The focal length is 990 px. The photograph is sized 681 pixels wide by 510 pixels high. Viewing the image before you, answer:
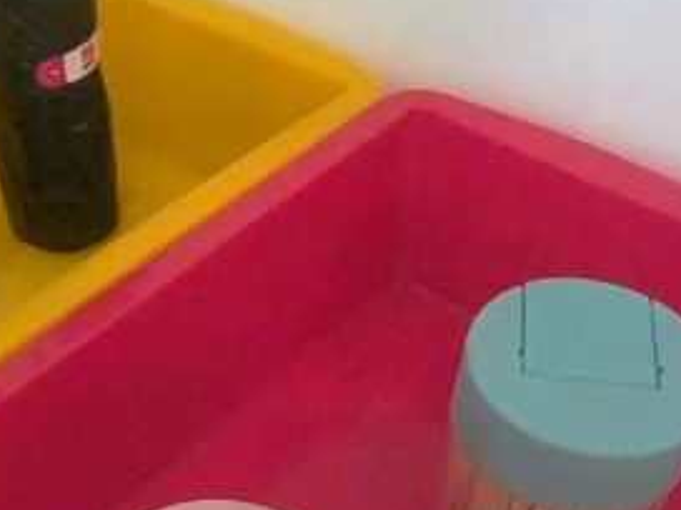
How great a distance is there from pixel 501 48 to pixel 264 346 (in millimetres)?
108

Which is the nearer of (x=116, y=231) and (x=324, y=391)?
(x=324, y=391)

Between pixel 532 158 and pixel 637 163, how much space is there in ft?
0.103

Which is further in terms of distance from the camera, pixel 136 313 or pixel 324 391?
pixel 324 391

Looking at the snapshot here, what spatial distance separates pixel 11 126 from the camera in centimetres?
30.9

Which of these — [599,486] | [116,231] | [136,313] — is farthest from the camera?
[116,231]

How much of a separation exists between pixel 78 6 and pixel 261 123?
7.4 centimetres

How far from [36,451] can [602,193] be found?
15.8 centimetres

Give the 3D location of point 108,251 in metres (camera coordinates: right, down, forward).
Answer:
(-0.059, -0.001, 0.247)

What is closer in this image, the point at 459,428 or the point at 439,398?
the point at 459,428

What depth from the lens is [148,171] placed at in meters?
0.373

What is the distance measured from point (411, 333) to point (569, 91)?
0.083 m

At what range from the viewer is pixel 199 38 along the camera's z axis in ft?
1.115

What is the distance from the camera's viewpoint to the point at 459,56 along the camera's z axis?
309 mm

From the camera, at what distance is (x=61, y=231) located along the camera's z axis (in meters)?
0.334

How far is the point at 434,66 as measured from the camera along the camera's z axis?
316mm

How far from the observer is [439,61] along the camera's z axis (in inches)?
12.35

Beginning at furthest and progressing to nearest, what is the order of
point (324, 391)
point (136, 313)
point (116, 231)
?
1. point (116, 231)
2. point (324, 391)
3. point (136, 313)

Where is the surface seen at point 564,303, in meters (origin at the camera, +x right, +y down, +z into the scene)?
(0.046, 0.011, 0.218)

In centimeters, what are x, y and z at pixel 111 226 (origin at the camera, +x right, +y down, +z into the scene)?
(-8.1, -1.0, 34.6)

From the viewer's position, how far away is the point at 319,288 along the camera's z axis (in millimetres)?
298

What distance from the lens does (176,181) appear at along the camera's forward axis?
14.48 inches

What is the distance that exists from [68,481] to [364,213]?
0.119 metres
